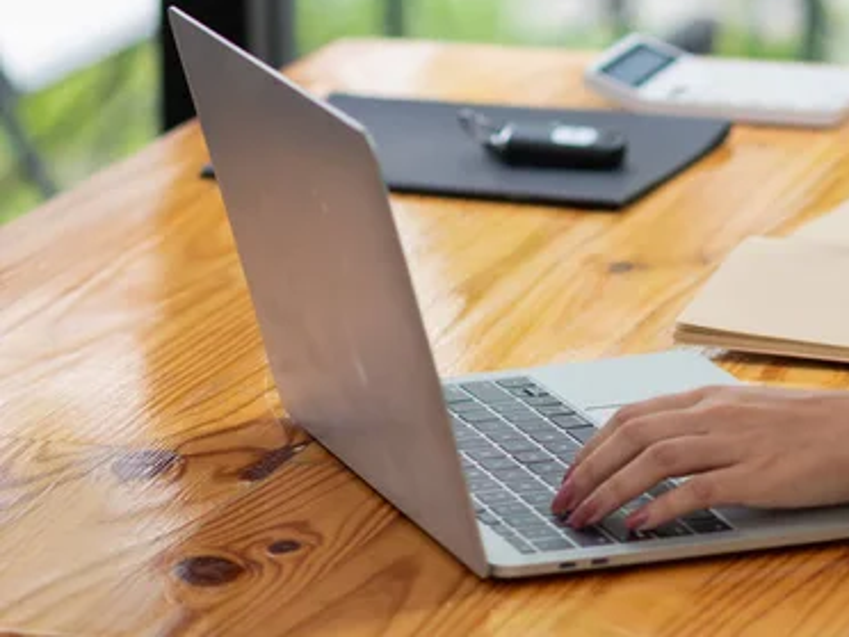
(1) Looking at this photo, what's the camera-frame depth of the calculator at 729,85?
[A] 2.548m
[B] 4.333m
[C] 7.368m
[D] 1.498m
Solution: [A] 2.548m
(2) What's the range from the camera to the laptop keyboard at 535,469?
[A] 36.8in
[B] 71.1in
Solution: [B] 71.1in
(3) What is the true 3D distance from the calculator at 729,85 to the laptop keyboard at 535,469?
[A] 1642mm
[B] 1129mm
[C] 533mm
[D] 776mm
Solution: [D] 776mm
